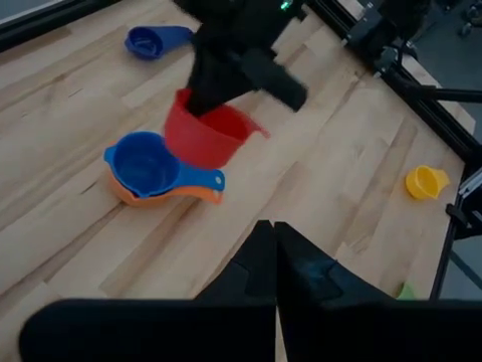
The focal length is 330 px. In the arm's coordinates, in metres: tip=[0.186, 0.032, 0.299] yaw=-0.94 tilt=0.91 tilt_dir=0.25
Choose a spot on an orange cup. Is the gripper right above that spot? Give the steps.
Orange cup: at (182, 191)
Spot straight below the gripper: (134, 318)
Gap right in the image ≈ 0.025 m
Gap up in the image ≈ 0.138 m
Image right, in the arm's axes = (cos(yaw), sin(yaw)) = (cos(-0.94), sin(-0.94)) = (0.590, -0.808)
Image up, in the arm's axes = (-sin(yaw), cos(yaw)) = (0.808, 0.590)
Move = gap right × image right + gap up × image up = 0.025 × (0.590, -0.808) + 0.138 × (0.808, 0.590) = (0.126, 0.061) m
Target = tip + move = (0.186, 0.032) + (0.126, 0.061) = (0.312, 0.093) m
Length of the move = √(0.126² + 0.061²) = 0.140 m
Lined up (within 0.02 m)? 0.140 ≥ 0.02, so no
